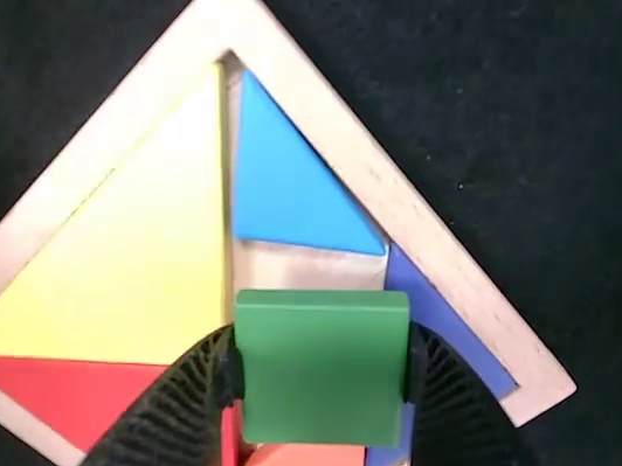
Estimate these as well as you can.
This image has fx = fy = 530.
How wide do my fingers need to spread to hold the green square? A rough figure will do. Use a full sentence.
The estimated width of the green square is 37 mm.

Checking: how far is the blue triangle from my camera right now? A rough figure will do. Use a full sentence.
In camera coordinates, the blue triangle has a depth of 114 mm.

